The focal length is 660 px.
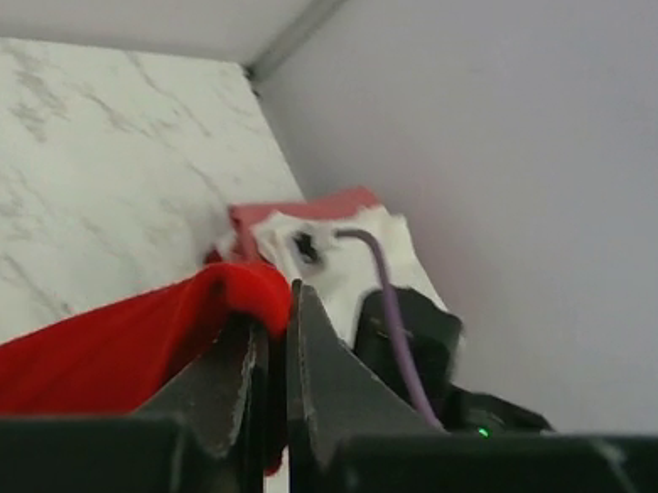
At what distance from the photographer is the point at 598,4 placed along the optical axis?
0.74 m

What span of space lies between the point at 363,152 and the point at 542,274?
11.66 inches

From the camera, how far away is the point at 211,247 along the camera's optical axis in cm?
76.3

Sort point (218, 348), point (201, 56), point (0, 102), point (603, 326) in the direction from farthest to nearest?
point (201, 56) > point (603, 326) > point (0, 102) > point (218, 348)

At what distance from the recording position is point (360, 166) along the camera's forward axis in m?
0.95

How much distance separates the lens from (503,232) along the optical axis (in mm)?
842

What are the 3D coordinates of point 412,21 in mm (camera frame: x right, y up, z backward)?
(110, 299, -872)

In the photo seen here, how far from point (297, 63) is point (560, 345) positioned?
1.779 feet

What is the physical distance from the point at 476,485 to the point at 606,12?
80.8cm

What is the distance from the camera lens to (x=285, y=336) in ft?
0.37

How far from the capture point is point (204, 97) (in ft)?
2.90

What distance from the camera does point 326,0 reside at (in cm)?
92.5

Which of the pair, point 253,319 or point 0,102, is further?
point 0,102

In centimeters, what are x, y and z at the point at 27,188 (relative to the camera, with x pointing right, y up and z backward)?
(-29.6, 5.7, -62.8)

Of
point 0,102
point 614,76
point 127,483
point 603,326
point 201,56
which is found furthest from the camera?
point 201,56

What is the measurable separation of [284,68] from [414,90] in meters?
0.23

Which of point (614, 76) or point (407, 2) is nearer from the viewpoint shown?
point (614, 76)

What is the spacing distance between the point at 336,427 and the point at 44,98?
714mm

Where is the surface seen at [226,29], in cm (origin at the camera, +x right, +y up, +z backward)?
(-14.3, 30.2, -90.1)

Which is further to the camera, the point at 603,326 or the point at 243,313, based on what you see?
the point at 603,326

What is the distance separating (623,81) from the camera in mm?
736

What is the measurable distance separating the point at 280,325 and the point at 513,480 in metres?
0.09

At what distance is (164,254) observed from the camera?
71.1 cm
